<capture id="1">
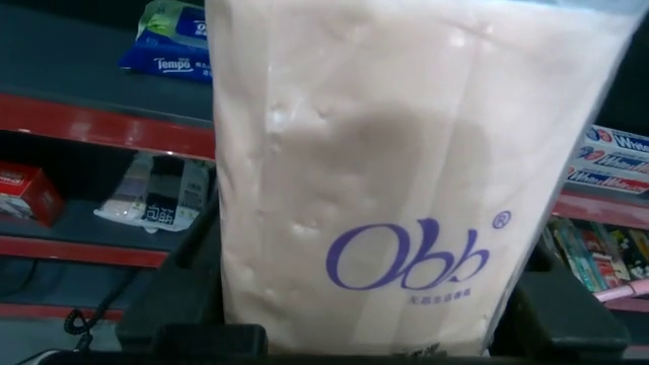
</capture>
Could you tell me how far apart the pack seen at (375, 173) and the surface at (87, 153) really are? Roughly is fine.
Roughly 89 centimetres.

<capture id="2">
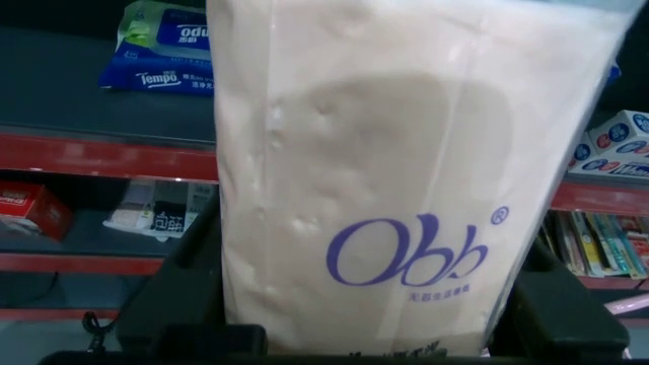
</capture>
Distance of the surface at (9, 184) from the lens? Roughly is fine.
Approximately 57 centimetres.

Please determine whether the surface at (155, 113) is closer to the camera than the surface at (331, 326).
No

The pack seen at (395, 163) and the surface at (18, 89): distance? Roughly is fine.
I get 43 centimetres.

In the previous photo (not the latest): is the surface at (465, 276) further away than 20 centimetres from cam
No

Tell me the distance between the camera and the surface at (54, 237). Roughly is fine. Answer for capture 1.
About 65 centimetres.

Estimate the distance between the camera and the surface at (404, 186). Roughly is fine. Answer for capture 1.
About 6 centimetres from the camera.

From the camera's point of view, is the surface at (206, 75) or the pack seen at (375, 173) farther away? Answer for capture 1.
It would be the surface at (206, 75).

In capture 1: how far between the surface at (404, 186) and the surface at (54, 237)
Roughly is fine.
Roughly 82 centimetres in a straight line.

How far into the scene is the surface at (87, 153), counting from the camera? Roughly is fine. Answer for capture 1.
I'd estimate 75 centimetres.

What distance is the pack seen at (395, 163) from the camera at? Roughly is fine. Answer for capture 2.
Looks like 6 centimetres.

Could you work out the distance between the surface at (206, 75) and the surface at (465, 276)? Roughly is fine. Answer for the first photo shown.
~41 centimetres

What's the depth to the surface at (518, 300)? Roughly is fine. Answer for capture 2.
Depth: 8 centimetres.

